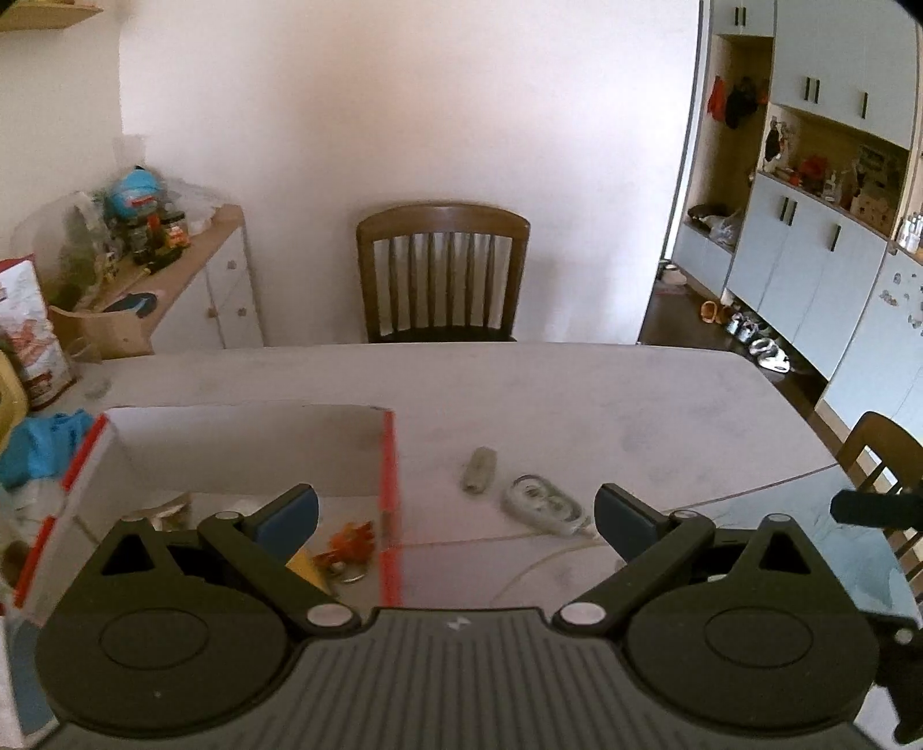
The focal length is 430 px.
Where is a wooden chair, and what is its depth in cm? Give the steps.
Position in the image: (442, 272)
Opposite edges: (359, 273), (523, 271)
Span in pixels = sqrt((523 - 359)^2 + (273 - 271)^2) = 164 px
Real span: about 43.6 cm
Depth = focal length * real span / span in pixels = 430 * 43.6 / 164 = 114.3 cm
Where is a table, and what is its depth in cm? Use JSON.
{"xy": [577, 398], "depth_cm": 51.3}
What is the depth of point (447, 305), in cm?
121.7
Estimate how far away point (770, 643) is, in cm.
3.9
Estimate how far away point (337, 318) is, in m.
1.260
